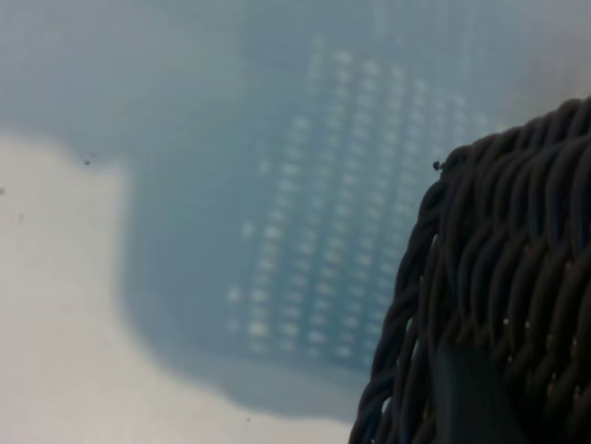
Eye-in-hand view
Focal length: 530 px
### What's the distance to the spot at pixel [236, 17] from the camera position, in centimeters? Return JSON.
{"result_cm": 20}

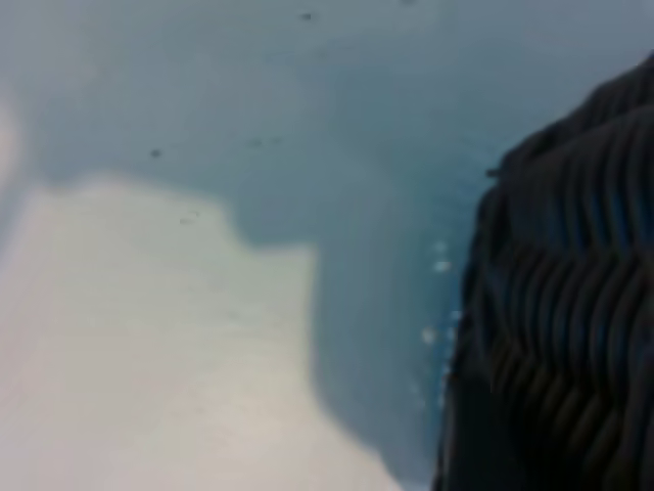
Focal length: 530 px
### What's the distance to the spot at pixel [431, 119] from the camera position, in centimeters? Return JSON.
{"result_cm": 14}

